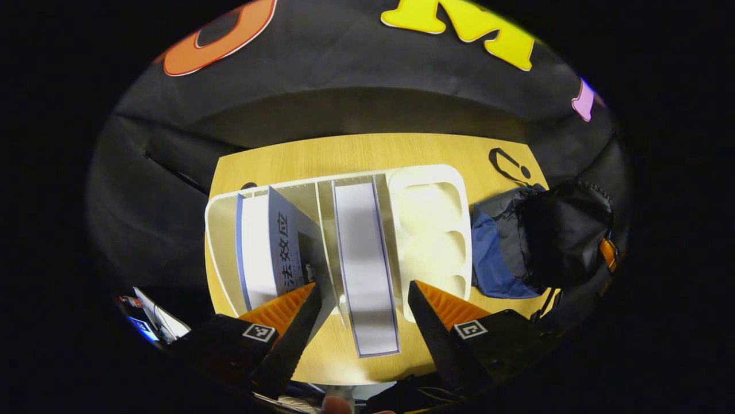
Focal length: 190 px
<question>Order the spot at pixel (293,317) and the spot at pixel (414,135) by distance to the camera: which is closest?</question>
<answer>The spot at pixel (293,317).</answer>
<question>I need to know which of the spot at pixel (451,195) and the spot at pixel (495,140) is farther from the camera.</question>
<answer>The spot at pixel (495,140).</answer>
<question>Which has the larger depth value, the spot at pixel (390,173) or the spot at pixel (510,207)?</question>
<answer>The spot at pixel (510,207).</answer>
